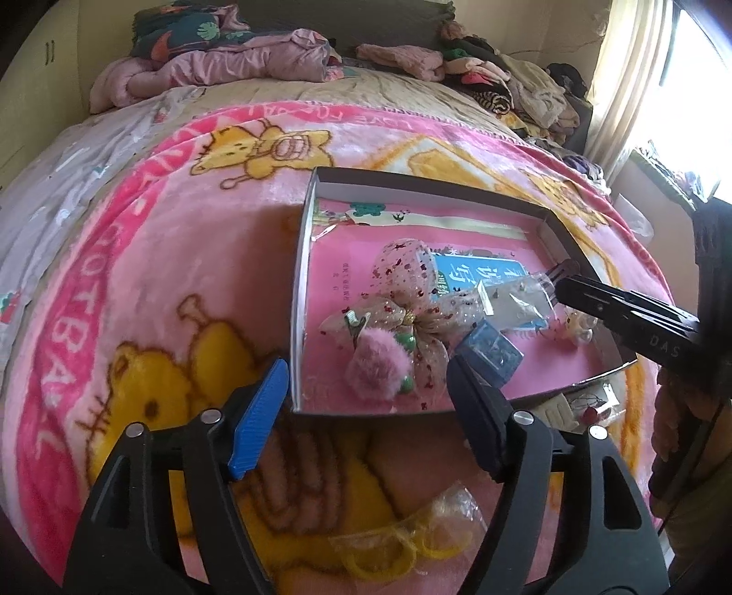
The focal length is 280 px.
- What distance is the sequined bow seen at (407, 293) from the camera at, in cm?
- The sequined bow seen at (407, 293) sits 18.3 cm from the camera.
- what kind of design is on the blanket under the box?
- it has cartoon animals and big lettering along the border.
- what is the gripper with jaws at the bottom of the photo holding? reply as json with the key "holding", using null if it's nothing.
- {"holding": null}
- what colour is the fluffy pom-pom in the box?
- the pom-pom is pink.
